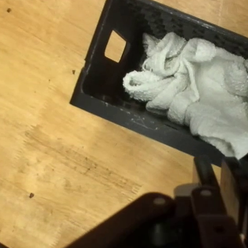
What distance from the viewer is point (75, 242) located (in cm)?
9.9

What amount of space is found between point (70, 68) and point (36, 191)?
0.460ft

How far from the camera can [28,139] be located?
1.220 feet

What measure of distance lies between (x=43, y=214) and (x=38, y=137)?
3.40 inches

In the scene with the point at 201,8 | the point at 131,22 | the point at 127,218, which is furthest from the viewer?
the point at 201,8

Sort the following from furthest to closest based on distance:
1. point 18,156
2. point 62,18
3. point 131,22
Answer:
point 18,156
point 62,18
point 131,22

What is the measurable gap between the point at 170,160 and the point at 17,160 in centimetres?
16.9

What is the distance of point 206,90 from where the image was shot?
230 millimetres

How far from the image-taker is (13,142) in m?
0.375

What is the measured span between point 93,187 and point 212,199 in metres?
0.253

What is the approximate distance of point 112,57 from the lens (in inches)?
13.44

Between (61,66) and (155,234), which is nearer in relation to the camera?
(155,234)

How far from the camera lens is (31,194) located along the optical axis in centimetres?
37.7

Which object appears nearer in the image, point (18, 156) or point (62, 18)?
point (62, 18)

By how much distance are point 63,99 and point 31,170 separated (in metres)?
0.087

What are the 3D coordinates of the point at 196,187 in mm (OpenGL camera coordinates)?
(30, -26, -133)

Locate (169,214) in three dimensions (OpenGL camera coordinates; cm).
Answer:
(1.6, -3.2, -11.5)

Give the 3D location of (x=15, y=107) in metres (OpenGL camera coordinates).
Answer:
(-0.116, 0.018, -0.371)

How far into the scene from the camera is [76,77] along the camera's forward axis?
1.164 ft

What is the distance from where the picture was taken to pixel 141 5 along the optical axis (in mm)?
212

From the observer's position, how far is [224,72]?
0.740 feet

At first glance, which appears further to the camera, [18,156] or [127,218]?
[18,156]

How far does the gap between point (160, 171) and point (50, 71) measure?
15.6 cm
